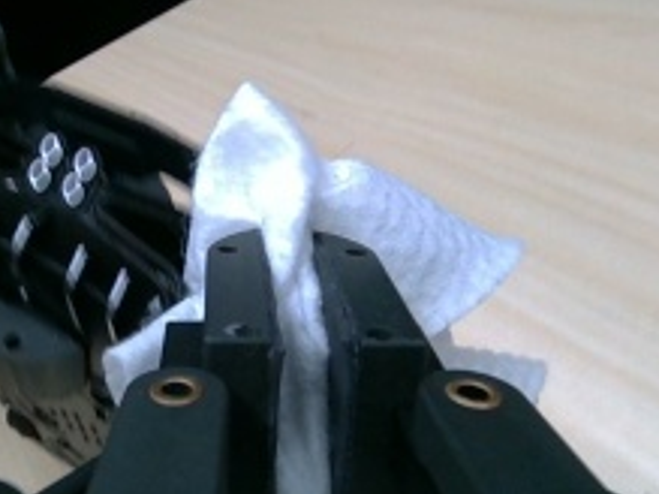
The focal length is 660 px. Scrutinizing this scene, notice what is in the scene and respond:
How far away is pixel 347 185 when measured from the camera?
11.1cm

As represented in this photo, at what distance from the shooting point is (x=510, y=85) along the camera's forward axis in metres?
0.36

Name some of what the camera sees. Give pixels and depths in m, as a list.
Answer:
- bunched white wipe [365,230]: 0.111 m

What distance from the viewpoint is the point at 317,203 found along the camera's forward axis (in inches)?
4.33

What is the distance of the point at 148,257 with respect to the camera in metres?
0.12

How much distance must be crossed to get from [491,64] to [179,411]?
35.1 cm

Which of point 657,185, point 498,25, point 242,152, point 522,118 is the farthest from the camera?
point 498,25

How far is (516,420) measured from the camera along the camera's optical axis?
6.6 cm

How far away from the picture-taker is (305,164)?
0.368ft

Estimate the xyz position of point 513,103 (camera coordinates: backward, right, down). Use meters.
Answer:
(-0.347, 0.090, -0.072)

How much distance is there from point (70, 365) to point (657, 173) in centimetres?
26.1

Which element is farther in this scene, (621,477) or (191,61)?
(191,61)

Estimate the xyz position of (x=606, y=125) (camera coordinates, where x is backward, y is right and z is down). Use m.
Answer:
(-0.323, 0.124, -0.056)

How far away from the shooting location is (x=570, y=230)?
278 mm

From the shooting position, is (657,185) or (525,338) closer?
(525,338)

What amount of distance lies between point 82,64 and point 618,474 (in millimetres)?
441

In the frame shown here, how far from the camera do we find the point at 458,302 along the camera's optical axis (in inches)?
4.43

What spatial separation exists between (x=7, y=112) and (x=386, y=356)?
0.339ft
